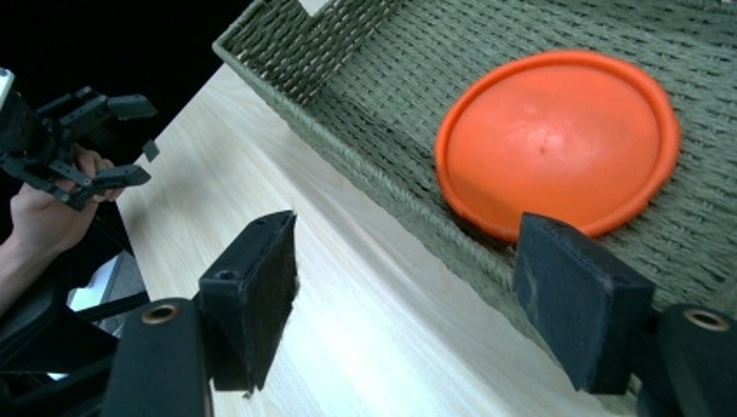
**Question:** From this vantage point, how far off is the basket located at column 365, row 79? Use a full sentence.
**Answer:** The z-distance from the camera to the basket located at column 365, row 79 is 39.2 cm.

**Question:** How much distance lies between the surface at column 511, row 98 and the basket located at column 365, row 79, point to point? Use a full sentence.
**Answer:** The straight-line distance between the surface at column 511, row 98 and the basket located at column 365, row 79 is 16.4 cm.

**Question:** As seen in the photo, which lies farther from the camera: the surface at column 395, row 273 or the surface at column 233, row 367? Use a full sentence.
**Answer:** Ranking the surface at column 395, row 273 and the surface at column 233, row 367 by depth, the farther comes out as the surface at column 395, row 273.

